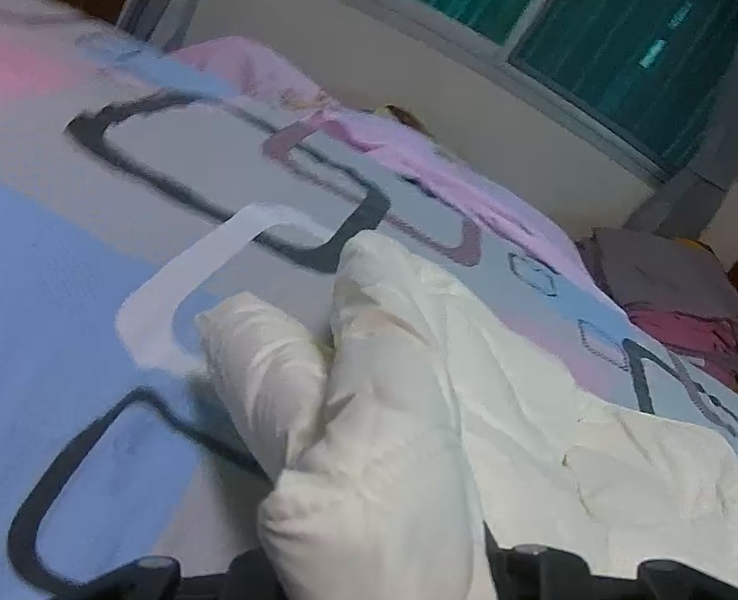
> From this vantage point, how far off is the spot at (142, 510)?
0.20 m
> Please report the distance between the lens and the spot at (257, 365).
0.16 m
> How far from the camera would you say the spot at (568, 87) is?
1.86 m
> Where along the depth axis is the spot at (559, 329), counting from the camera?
0.59 m
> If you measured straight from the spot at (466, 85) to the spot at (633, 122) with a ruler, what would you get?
0.60 m
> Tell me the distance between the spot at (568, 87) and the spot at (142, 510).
1.98 m
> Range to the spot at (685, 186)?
1.85 m
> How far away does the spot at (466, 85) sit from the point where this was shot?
1.84 m
